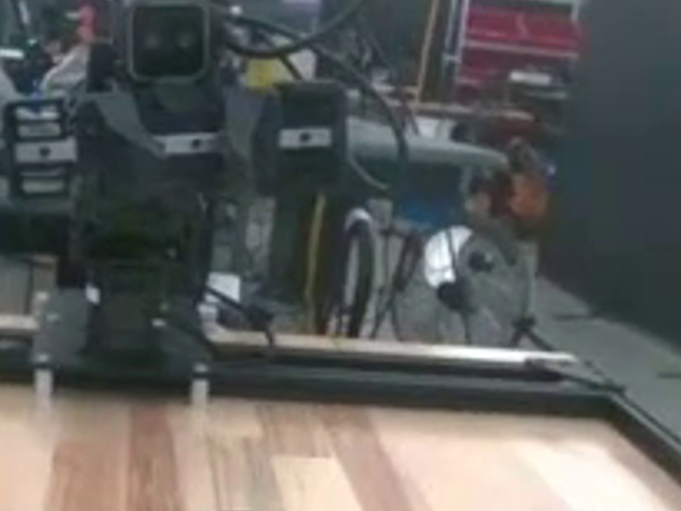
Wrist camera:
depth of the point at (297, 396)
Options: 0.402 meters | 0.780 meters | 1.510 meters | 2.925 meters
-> 0.780 meters
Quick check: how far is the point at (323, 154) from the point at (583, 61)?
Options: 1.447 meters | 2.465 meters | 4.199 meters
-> 4.199 meters
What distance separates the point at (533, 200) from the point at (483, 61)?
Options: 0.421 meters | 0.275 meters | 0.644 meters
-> 0.644 meters
